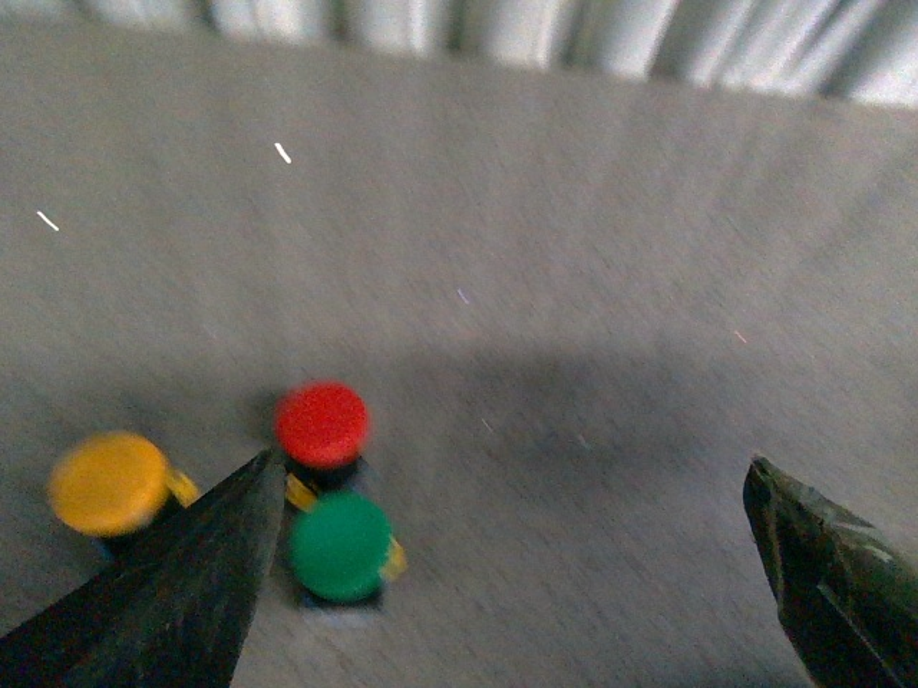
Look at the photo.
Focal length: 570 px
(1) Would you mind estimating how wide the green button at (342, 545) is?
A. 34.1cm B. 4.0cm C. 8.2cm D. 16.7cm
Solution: B
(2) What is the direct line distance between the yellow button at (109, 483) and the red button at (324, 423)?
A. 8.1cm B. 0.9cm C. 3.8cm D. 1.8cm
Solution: A
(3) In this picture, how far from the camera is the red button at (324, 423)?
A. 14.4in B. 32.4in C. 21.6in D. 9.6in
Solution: D
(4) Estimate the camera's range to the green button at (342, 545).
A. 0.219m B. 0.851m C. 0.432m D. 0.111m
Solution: A
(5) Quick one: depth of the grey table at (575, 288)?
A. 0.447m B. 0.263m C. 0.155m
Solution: A
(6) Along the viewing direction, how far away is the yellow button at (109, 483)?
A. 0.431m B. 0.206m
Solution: B
